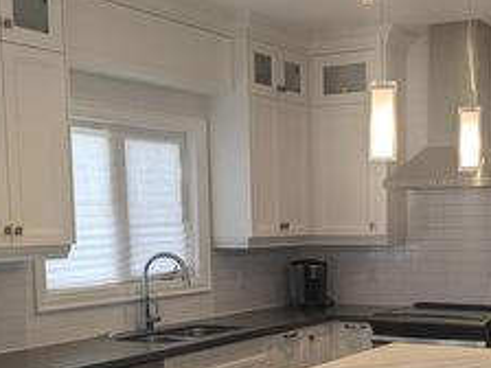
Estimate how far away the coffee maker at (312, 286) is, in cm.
557.8
